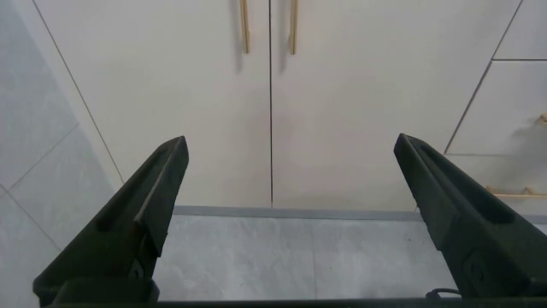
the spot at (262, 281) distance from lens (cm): 79.6
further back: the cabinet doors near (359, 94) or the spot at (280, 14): cabinet doors near (359, 94)
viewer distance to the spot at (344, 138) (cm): 65.5
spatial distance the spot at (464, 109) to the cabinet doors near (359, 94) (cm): 23.3
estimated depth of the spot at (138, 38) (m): 0.515
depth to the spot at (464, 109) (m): 0.594
